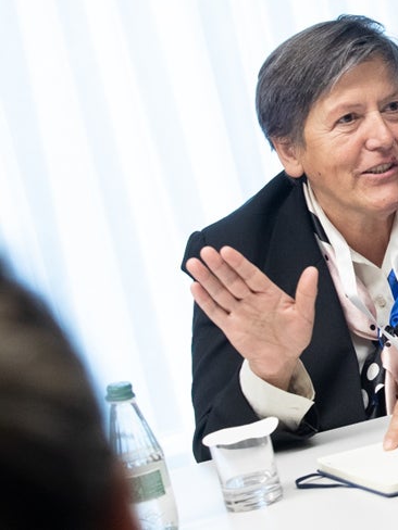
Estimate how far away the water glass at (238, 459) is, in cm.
260.4
